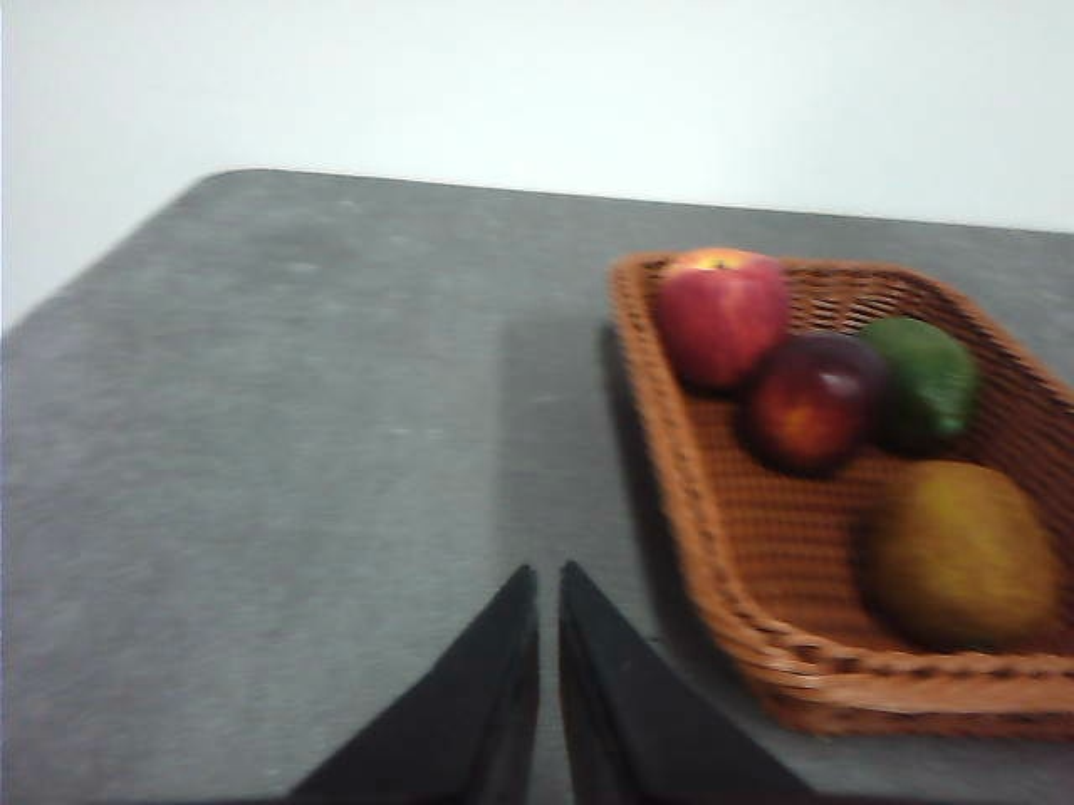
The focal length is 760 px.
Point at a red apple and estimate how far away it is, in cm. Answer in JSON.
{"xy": [724, 314], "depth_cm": 37.3}
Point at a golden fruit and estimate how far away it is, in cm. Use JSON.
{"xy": [967, 554], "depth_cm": 25.7}
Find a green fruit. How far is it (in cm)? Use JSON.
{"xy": [925, 378], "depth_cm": 35.2}
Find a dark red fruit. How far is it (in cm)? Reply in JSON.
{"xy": [813, 399], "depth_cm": 33.0}
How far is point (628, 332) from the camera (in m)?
0.36
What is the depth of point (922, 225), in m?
0.73
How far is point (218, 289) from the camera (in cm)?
49.8
